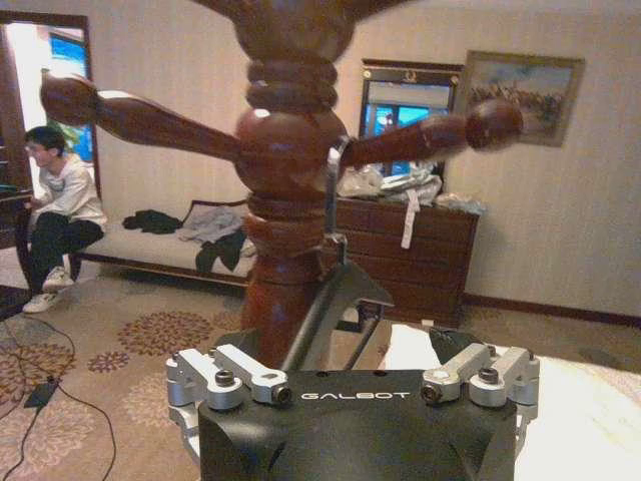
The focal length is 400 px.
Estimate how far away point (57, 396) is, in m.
1.936
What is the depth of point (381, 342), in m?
2.716
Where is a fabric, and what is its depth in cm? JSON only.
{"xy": [70, 195], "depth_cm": 285.1}
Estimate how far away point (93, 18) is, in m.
3.350
